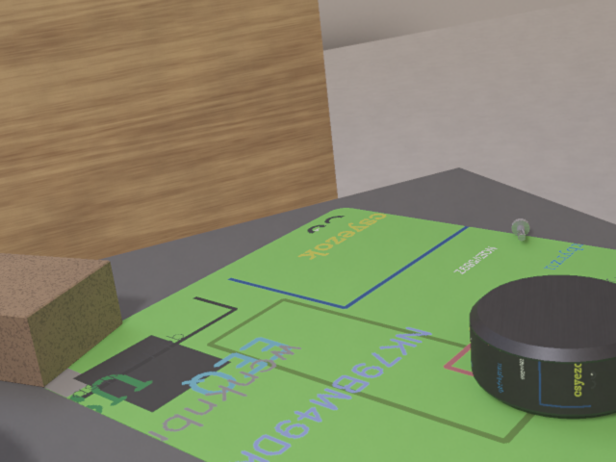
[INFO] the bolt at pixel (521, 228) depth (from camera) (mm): 572
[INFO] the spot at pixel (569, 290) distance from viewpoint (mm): 419
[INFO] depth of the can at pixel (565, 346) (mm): 370
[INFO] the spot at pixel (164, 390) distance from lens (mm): 439
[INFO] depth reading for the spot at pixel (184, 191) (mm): 935
